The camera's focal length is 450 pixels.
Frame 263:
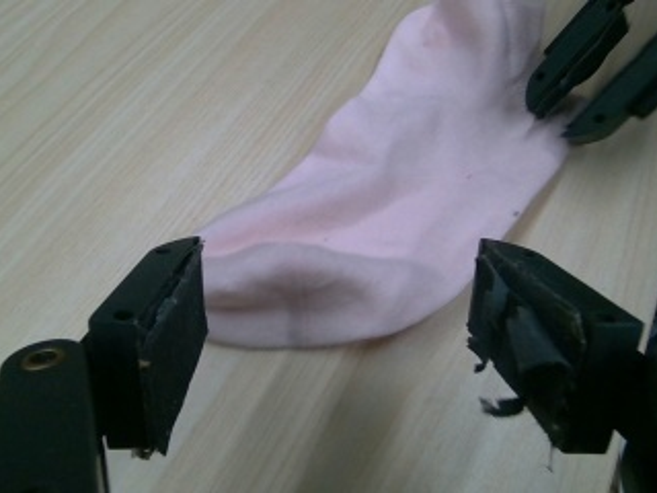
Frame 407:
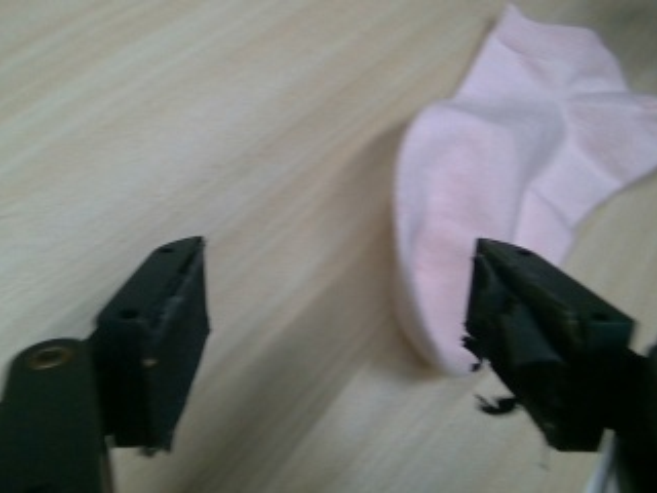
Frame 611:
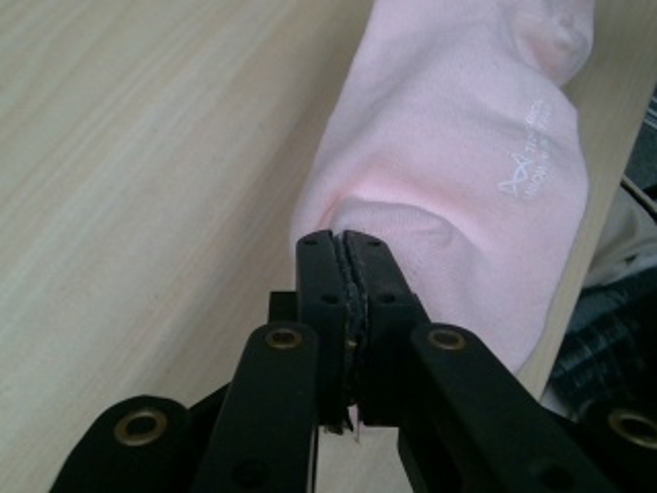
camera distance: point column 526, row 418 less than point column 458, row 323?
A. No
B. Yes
B
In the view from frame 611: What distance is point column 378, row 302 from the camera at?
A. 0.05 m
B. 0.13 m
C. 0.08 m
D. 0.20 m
C
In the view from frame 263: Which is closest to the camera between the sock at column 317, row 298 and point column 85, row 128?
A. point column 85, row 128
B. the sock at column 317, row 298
B
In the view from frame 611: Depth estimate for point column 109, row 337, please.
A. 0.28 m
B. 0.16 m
B
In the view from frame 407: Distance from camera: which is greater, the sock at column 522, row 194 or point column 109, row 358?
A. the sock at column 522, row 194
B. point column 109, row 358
A
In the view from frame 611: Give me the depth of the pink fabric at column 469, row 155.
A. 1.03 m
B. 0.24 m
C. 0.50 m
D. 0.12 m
D
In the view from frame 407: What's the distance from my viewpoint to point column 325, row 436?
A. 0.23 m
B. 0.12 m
B
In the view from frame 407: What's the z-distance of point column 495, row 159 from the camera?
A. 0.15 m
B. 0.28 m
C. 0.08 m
A
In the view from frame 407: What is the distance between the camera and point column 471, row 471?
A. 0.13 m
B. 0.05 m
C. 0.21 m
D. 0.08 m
A
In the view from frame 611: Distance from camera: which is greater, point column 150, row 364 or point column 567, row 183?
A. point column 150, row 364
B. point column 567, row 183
A
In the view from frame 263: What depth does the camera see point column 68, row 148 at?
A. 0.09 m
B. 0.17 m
B
